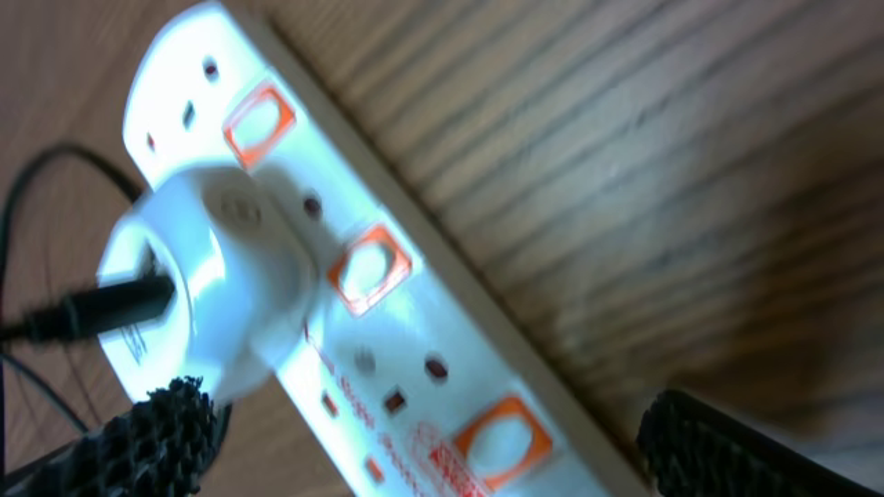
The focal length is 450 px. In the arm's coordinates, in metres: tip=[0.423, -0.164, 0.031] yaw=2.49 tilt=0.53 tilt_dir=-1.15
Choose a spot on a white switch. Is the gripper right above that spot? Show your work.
White switch: pixel (502, 442)
Going straight down, the gripper lands at: (466, 380)
Offset right in the picture ≈ 0.010 m
Offset up in the picture ≈ -0.014 m
Picture right, in the arm's axes = (cos(yaw), sin(yaw)) = (cos(2.49), sin(2.49)) = (-0.795, 0.606)
Picture up, in the arm's axes = (-sin(yaw), cos(yaw)) = (-0.606, -0.795)
Move = offset right × picture right + offset up × picture up = 0.010 × (-0.795, 0.606) + (-0.014) × (-0.606, -0.795) = (0.001, 0.017) m
New position = tip + move = (0.423, -0.164) + (0.001, 0.017) = (0.424, -0.147) m
Distance to move = √(0.001² + 0.017²) = 0.017 m
Lined up (within 0.02 m)? 0.017 < 0.02, so yes
